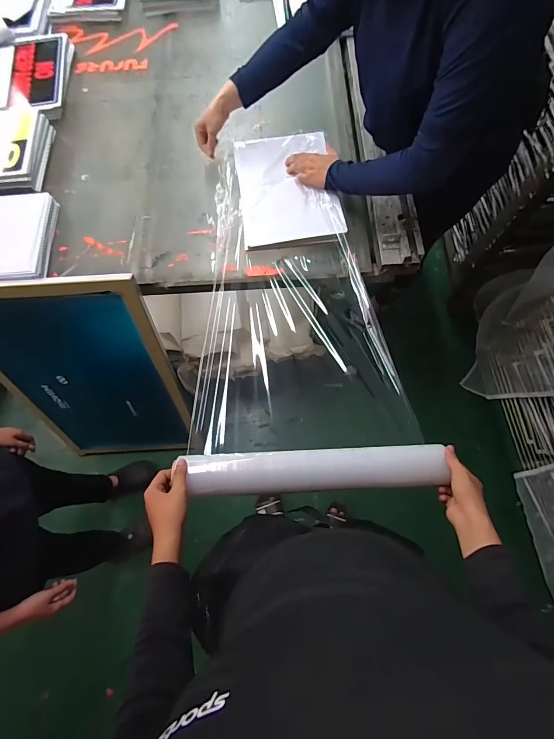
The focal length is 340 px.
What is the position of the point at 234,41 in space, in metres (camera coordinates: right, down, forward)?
(-0.153, -1.191, 1.263)

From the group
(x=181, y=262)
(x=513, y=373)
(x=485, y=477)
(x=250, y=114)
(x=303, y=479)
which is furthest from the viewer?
(x=485, y=477)

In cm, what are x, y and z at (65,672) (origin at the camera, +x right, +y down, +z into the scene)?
(-77.6, 111.5, 123.9)

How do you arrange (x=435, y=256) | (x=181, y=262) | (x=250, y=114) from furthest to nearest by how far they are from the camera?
(x=435, y=256), (x=250, y=114), (x=181, y=262)

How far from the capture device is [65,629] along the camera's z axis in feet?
4.068

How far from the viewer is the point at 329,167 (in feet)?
2.871

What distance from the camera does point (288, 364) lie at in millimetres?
1561

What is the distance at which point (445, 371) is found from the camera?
5.352 ft

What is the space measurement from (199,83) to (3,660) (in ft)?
6.921

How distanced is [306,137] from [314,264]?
373 millimetres

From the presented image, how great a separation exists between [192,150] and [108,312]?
0.664 m

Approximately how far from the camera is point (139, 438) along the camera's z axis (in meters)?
1.620

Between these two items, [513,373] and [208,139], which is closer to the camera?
[208,139]

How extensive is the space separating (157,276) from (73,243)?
0.257m

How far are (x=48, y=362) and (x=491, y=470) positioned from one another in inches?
73.19

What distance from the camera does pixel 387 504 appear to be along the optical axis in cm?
174.8

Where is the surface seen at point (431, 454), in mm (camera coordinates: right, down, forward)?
(287, 159, 628)

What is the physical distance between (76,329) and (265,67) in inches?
40.81

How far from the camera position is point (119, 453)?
1604mm

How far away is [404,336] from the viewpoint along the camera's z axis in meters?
1.700

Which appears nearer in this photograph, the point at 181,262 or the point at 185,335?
the point at 181,262

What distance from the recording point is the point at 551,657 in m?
1.243

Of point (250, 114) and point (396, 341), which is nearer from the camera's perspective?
point (250, 114)
